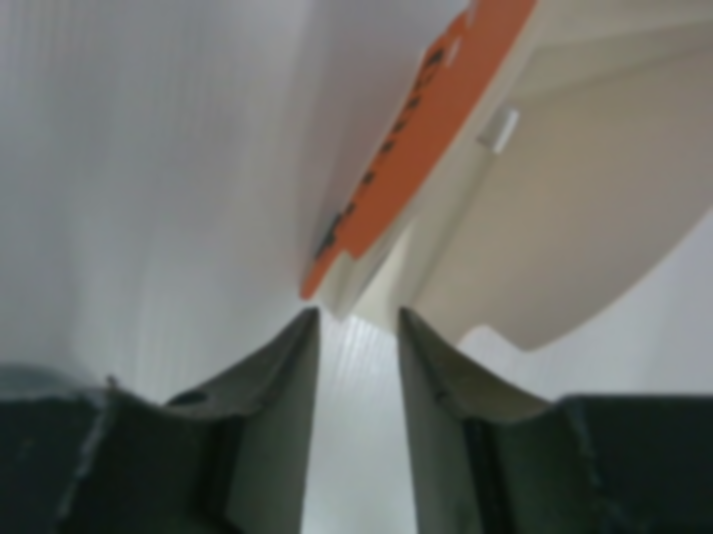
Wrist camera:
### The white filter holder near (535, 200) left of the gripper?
No

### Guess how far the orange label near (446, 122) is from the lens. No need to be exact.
Close to 11 cm.

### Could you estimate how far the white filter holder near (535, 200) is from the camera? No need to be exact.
I'd say 16 cm.

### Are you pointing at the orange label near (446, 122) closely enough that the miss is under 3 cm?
No

